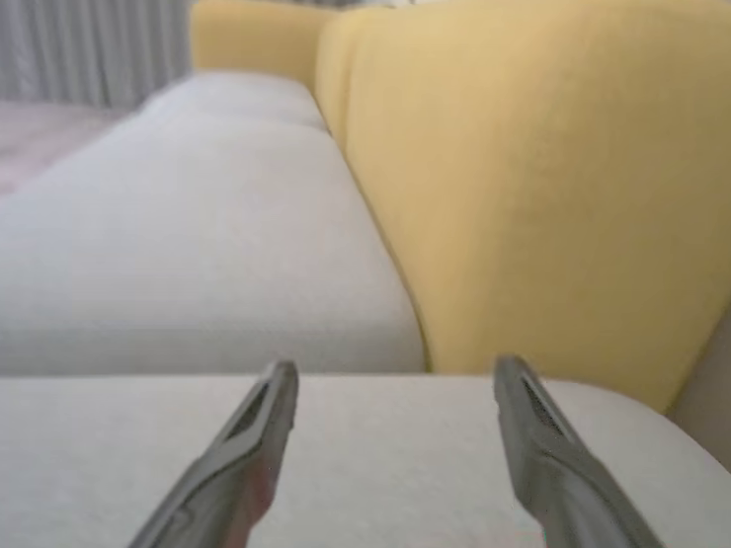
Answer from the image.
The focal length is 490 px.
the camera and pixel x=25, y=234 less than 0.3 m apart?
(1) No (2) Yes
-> (1)
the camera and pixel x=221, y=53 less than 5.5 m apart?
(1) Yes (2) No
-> (1)
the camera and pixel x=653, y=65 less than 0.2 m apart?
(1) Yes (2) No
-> (2)
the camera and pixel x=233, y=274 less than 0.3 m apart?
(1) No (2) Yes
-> (1)
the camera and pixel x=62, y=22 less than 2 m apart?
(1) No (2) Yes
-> (1)
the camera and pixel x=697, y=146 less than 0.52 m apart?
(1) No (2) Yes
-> (2)
